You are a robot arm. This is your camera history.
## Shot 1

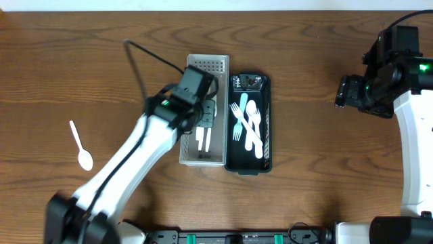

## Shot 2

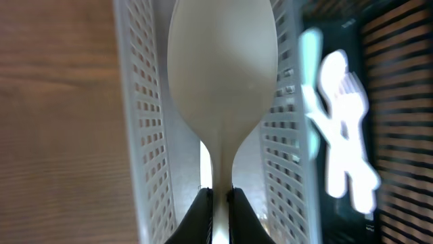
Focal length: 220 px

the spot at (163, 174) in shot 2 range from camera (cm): 20.6
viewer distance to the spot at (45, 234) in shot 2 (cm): 22.7
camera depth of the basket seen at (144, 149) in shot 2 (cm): 16.0
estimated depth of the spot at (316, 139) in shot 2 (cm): 23.6
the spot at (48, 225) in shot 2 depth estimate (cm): 22.7
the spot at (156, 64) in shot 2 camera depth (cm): 22.6
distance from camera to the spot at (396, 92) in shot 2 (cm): 20.6
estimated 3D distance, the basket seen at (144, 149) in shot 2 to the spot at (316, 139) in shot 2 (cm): 17.7
